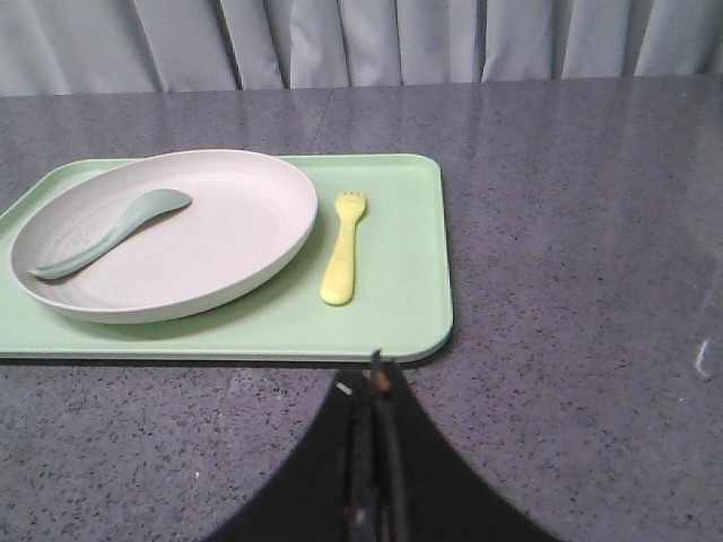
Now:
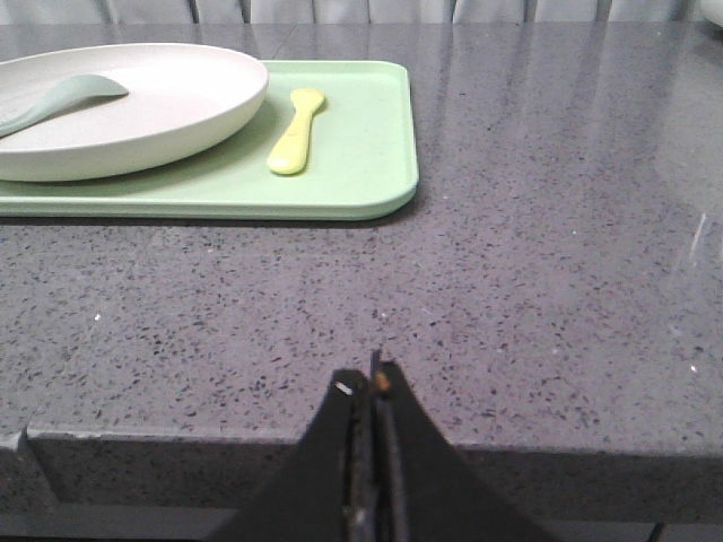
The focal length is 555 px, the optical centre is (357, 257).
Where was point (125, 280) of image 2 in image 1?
[214, 433]
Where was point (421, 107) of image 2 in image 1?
[453, 208]
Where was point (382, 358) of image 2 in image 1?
hidden
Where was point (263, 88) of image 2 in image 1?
[313, 215]
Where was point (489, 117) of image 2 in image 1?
[516, 222]
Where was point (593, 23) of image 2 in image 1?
[619, 79]
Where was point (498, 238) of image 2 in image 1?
[524, 383]
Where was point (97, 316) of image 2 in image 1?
[196, 474]
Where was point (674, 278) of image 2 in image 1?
[676, 433]
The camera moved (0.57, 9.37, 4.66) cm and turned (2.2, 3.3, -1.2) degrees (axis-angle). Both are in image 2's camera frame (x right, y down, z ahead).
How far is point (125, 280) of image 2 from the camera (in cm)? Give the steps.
In image 1: (214, 433)
Lens distortion: small
Corrected for the turn = (214, 433) rotated by (-2.2, -3.3, 1.2) degrees = (173, 457)
Disparity in y = 457 - 280 = 177 px
Pixels from centre = 457 - 257 = 200 px
Depth = (focal length × move down - pixels from centre × move ahead) / disparity = (555 × 9.37 - 200 × 4.66) / 177 = (5200.35 - 932) / 177 = 4268.35 / 177 = 24.1 cm
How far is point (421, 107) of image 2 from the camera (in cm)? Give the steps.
In image 1: (453, 208)
Lens distortion: small
Corrected for the turn = (453, 208) rotated by (-2.2, -3.3, 1.2) degrees = (421, 231)
Disparity in y = 231 - 107 = 124 px
Pixels from centre = 231 - 257 = -26 px
Depth = (focal length × move down - pixels from centre × move ahead) / disparity = (555 × 9.37 - (-26) × 4.66) / 124 = (5200.35 - (-121.16)) / 124 = 5321.51 / 124 = 42.9 cm
